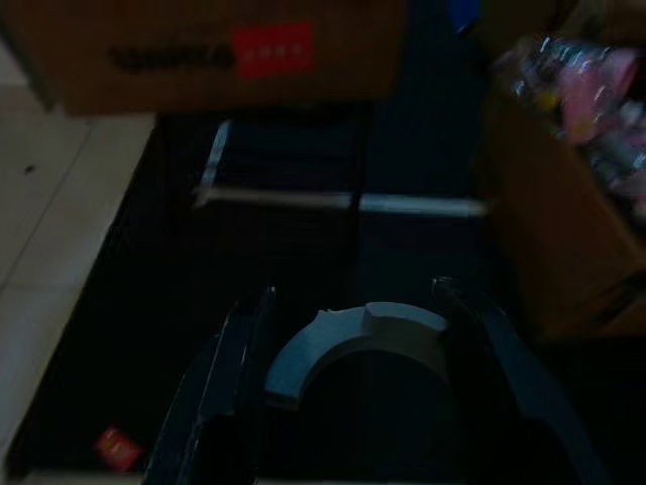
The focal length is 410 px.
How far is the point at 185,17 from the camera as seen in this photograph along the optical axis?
45.4 centimetres

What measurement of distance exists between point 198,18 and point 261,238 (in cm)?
53.9

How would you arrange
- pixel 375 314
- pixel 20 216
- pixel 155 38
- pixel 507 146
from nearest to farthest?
pixel 375 314, pixel 155 38, pixel 507 146, pixel 20 216

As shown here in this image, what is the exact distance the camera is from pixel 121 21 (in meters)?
0.452

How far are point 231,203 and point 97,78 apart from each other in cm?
49.8

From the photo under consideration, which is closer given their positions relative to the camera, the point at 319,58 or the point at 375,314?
the point at 375,314

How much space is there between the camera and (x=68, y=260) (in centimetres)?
92.9

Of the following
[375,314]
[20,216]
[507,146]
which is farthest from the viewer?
[20,216]

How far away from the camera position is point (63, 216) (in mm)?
993

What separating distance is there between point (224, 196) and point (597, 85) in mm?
766

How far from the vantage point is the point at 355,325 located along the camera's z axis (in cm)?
9.4

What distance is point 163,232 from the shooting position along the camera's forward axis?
947 mm

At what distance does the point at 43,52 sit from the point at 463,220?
32.63 inches

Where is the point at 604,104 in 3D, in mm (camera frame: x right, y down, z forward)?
(431, -204, 634)

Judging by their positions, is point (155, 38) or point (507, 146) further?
point (507, 146)

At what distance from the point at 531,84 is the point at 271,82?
1.451 ft

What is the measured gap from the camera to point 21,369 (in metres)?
0.814

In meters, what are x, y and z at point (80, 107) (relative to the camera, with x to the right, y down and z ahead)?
(-0.322, -0.171, 0.546)

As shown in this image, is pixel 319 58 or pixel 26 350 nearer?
pixel 319 58

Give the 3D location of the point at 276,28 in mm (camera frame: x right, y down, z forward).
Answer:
(-55, -240, 476)

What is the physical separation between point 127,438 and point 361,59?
0.720 m

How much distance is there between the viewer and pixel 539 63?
68.9cm

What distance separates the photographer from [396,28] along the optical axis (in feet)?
1.626
